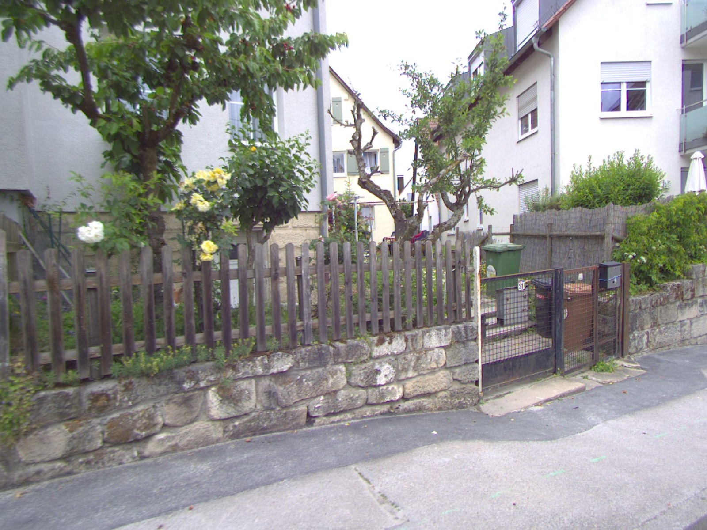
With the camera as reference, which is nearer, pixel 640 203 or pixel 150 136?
pixel 150 136

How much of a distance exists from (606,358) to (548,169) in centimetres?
747

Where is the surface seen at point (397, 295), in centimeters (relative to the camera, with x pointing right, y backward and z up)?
(43, -430, -29)

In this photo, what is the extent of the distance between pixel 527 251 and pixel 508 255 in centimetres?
118

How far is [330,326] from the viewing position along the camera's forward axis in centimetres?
370

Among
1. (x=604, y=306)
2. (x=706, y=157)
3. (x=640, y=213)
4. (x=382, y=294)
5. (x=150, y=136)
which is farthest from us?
(x=706, y=157)

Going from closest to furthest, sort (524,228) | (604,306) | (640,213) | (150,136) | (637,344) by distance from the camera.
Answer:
(150,136) < (604,306) < (637,344) < (640,213) < (524,228)

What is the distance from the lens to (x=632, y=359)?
6266mm

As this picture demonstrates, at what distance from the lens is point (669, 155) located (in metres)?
12.0

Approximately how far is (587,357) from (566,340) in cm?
63

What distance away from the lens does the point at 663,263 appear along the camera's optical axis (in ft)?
24.2

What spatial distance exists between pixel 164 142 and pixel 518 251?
841 cm

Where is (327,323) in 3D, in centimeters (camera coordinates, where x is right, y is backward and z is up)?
(-23, -371, -48)

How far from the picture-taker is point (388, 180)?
1891 centimetres

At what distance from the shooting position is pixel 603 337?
5983mm

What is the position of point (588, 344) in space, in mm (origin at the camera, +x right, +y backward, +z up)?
(3056, -5754, -999)

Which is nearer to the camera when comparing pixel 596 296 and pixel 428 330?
pixel 428 330

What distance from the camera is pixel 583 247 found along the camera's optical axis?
752 cm

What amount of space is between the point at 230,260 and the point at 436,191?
10.2 feet

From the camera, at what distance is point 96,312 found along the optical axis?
8.92 ft

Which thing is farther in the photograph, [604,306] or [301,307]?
[604,306]

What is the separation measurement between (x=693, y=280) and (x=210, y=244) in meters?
8.23

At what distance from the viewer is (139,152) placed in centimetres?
355
